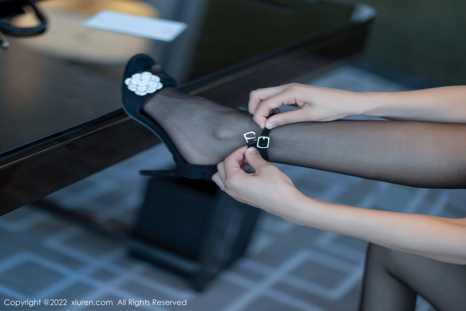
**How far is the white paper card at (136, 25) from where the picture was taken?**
1.176 m.

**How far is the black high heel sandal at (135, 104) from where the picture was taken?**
0.921 m.

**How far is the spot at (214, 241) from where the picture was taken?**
1.149 m.

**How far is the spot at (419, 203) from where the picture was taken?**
1.532 m.

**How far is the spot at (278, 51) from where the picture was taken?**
1.159 m.

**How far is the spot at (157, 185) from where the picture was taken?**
1.164 m.

